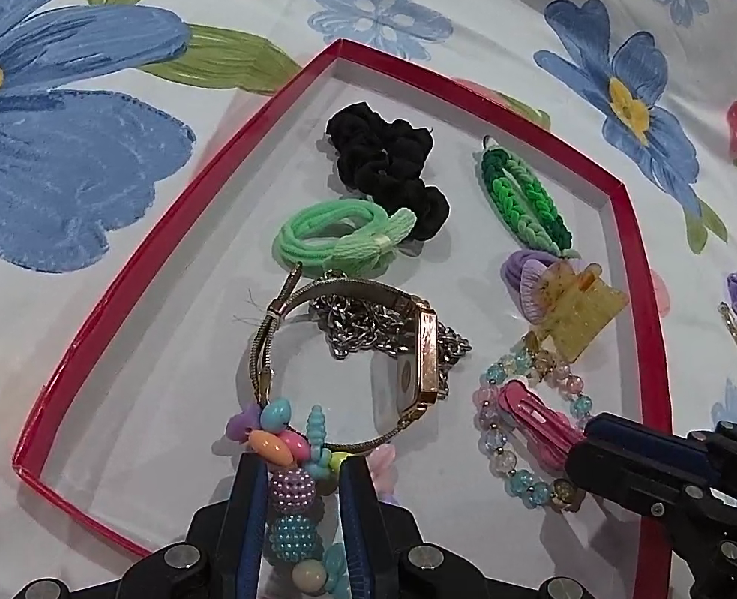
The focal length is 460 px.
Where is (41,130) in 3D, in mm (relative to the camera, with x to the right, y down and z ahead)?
(-135, -78, 153)

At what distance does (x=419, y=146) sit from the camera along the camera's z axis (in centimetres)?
22.5

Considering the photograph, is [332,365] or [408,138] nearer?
[332,365]

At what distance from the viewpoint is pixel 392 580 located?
0.071m

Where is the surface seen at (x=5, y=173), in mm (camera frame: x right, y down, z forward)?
(-140, -56, 137)

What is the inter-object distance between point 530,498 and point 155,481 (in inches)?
5.10

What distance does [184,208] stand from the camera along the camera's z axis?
0.146 metres

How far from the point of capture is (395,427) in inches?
5.80

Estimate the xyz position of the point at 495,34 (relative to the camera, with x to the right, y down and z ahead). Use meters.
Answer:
(0.121, -0.239, 0.359)

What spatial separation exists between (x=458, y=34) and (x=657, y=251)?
22.8 centimetres

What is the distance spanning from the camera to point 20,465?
0.081 metres

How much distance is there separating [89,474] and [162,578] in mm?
58

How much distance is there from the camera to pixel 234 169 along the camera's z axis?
0.178m

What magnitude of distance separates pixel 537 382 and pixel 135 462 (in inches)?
6.12

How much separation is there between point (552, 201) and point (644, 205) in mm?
145

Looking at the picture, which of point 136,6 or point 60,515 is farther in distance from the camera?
point 136,6

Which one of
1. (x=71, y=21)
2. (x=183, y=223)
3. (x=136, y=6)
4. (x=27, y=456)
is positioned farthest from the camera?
(x=136, y=6)

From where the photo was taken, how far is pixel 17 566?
0.260ft

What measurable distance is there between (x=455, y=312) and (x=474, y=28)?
11.56 inches

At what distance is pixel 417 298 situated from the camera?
15.7 cm

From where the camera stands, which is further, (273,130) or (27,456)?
(273,130)

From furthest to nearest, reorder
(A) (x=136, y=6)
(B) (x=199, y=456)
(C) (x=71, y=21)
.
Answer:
(A) (x=136, y=6) → (C) (x=71, y=21) → (B) (x=199, y=456)

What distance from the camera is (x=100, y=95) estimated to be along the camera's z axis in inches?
6.84
